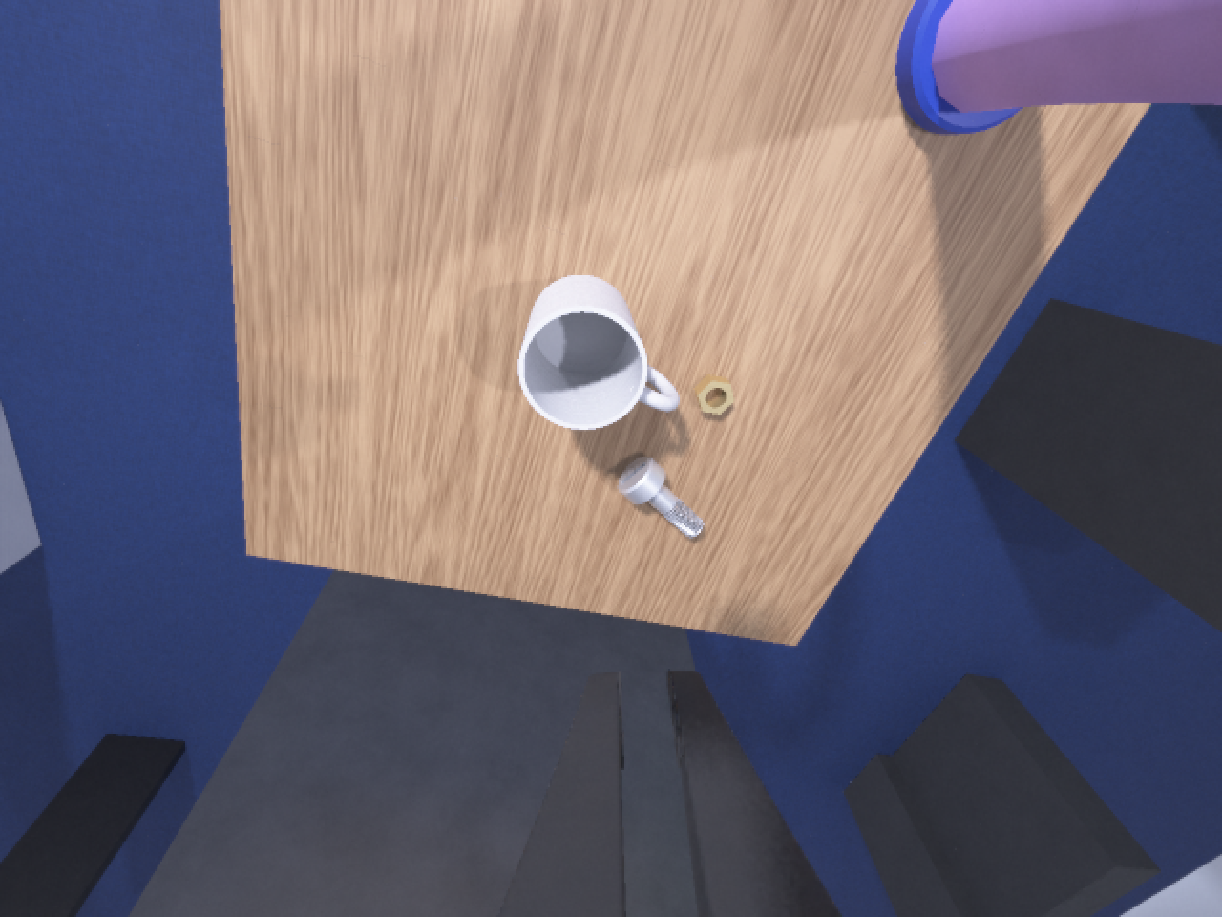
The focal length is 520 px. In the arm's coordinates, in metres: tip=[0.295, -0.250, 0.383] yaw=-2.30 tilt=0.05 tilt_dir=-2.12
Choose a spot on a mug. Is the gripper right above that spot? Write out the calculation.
Mug: at (587, 356)
Going straight down, the gripper lands at: (596, 335)
Error right in the picture: about -0.008 m
Error up in the picture: about -0.015 m
Picture right, in the arm's axes = (cos(yaw), sin(yaw)) = (cos(-2.30), sin(-2.30)) = (-0.666, -0.746)
Picture up, in the arm's axes = (-sin(yaw), cos(yaw)) = (0.746, -0.666)
Move = error right * picture right + error up * picture up = -0.008 * (-0.666, -0.746) + (-0.015) * (0.746, -0.666) = (-0.006, 0.016) m
Target = tip + move = (0.295, -0.250) + (-0.006, 0.016) = (0.289, -0.234) m
Length of the move = sqrt((-0.006)^2 + 0.016^2) = 0.017 m
Lined up (within 0.02 m)? 0.017 < 0.02, so yes
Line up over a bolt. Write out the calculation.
Bolt: at (650, 488)
Going straight down, the gripper lands at: (596, 335)
Error right in the picture: about 0.036 m
Error up in the picture: about -0.113 m
Picture right, in the arm's axes = (cos(yaw), sin(yaw)) = (cos(-2.30), sin(-2.30)) = (-0.666, -0.746)
Picture up, in the arm's axes = (-sin(yaw), cos(yaw)) = (0.746, -0.666)
Move = error right * picture right + error up * picture up = 0.036 * (-0.666, -0.746) + (-0.113) * (0.746, -0.666) = (-0.108, 0.048) m
Target = tip + move = (0.295, -0.250) + (-0.108, 0.048) = (0.187, -0.202) m
Length of the move = sqrt((-0.108)^2 + 0.048^2) = 0.118 m
Lined up to begin with (within 0.02 m)? 0.118 >= 0.02, so no
